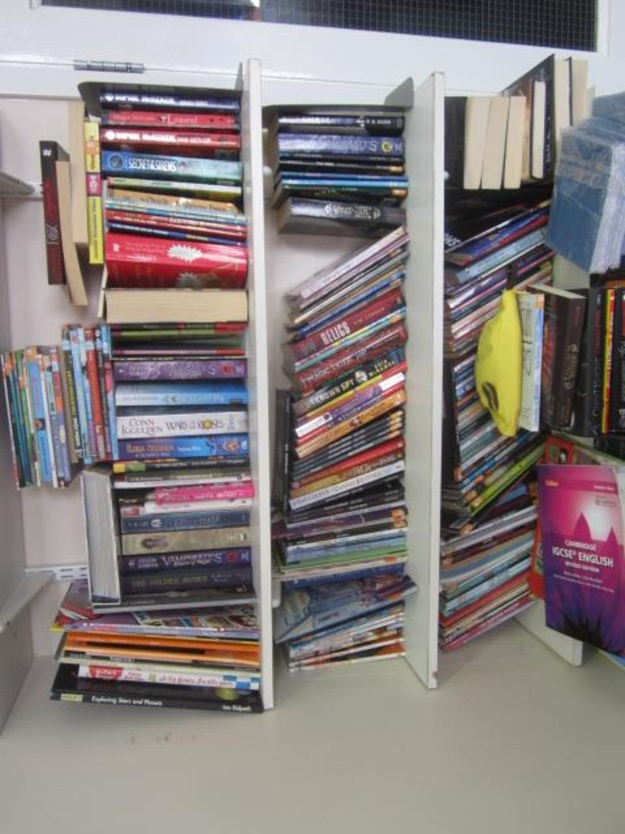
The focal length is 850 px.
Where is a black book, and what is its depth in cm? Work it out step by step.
Pixel: (148, 693)
Edge pixels: (52, 686), (261, 703)
Apparent span = sqrt((261 - 52)**2 + (703 - 686)**2) = 210 px
True span ~ 29.4 cm
Distance from the camera = focal length * true span / apparent span = 850 * 29.4 / 210 = 119.0 cm
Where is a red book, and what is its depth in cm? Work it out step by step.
Pixel: (52, 209)
Edge pixels: (49, 143), (56, 282)
Apparent span = sqrt((56 - 49)**2 + (282 - 143)**2) = 139 px
True span ~ 19.3 cm
Distance from the camera = focal length * true span / apparent span = 850 * 19.3 / 139 = 118.0 cm
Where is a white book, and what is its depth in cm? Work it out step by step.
Pixel: (530, 356)
Edge pixels: (530, 429), (531, 292)
Apparent span = sqrt((531 - 530)**2 + (429 - 292)**2) = 137 px
True span ~ 19.6 cm
Distance from the camera = focal length * true span / apparent span = 850 * 19.6 / 137 = 121.6 cm
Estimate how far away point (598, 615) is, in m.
1.21
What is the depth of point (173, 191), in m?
1.17
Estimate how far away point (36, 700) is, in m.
1.24
